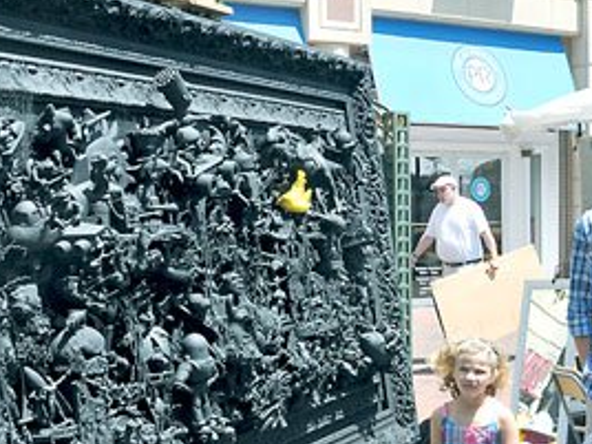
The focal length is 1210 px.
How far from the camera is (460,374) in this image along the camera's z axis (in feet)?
15.8

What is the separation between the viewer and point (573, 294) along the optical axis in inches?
183

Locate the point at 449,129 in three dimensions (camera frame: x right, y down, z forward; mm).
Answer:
(2070, -1256, 16295)

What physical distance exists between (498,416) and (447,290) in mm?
2902

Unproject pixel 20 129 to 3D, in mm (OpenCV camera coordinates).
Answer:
(-430, -144, 2004)

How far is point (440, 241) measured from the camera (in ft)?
34.2

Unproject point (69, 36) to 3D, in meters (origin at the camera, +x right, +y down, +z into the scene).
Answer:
(-0.39, -0.32, 2.23)

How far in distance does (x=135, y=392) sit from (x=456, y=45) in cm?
1473

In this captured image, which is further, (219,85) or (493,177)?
(493,177)

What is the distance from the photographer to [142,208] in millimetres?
2291

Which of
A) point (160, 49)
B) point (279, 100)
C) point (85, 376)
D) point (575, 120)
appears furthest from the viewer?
point (575, 120)

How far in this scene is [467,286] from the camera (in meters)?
7.79

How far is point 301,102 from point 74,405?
125cm

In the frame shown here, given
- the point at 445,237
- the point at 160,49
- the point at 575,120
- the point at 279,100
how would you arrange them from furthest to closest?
the point at 445,237 → the point at 575,120 → the point at 279,100 → the point at 160,49

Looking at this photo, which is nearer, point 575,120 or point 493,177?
point 575,120

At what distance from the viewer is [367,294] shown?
323 cm

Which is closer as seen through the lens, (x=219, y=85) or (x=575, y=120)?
(x=219, y=85)

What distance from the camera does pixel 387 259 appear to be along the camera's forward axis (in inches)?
133

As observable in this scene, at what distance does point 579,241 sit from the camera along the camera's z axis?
4.62 meters

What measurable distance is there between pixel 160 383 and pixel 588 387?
8.08 feet

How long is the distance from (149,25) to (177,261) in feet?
1.53

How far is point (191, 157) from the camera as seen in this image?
8.06ft

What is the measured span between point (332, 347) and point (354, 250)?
1.03ft
